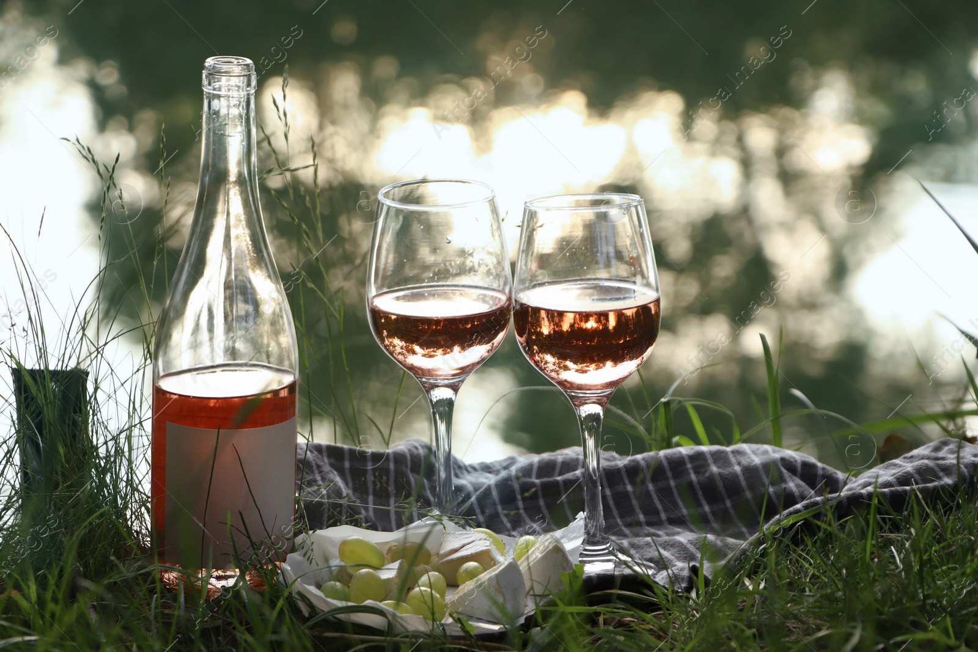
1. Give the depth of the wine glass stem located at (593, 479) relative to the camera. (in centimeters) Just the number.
81.5
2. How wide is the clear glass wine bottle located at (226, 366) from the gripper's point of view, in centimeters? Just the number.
8.0
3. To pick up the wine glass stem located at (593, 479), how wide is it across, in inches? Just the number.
0.4
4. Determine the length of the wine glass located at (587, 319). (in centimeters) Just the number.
21.0
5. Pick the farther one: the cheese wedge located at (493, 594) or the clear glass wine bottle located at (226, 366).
clear glass wine bottle
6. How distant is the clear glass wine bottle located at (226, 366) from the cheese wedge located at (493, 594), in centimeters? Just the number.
25.3
